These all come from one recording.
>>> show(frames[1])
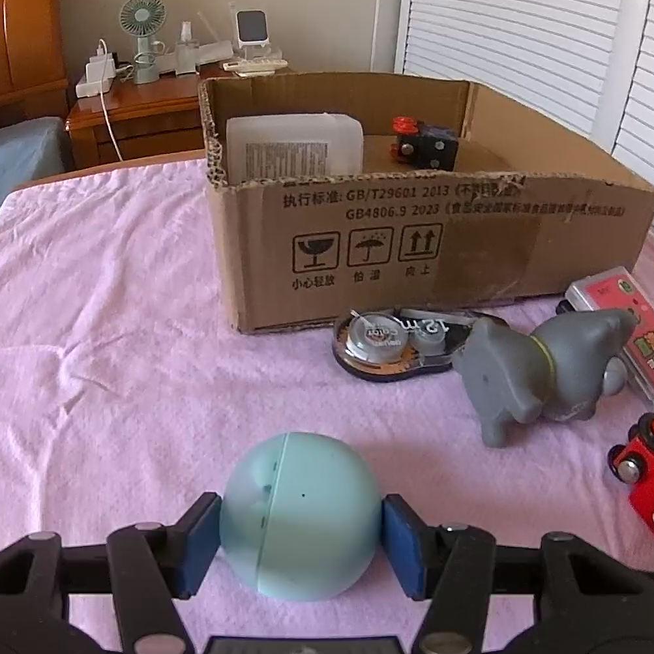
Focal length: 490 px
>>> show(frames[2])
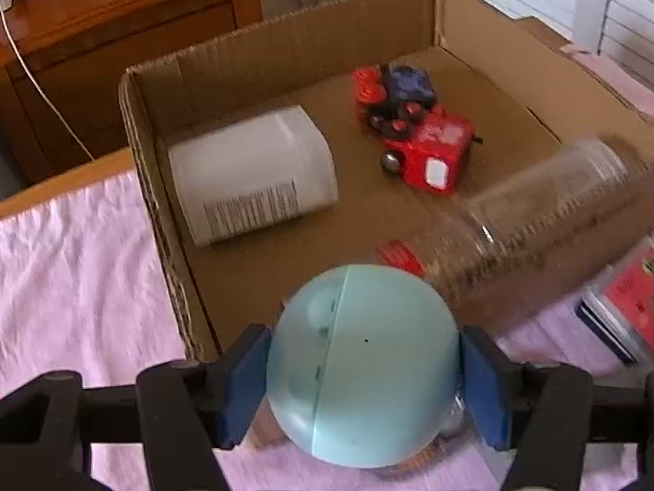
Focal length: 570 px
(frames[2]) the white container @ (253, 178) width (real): 8.2 centimetres
